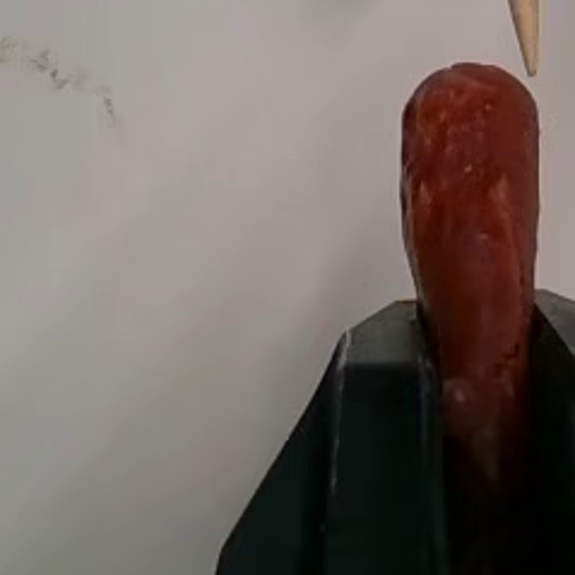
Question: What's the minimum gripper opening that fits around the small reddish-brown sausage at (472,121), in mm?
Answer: 10 millimeters

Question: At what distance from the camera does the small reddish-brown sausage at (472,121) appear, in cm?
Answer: 8.4 centimeters

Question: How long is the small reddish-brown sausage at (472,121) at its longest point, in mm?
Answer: 37 millimeters

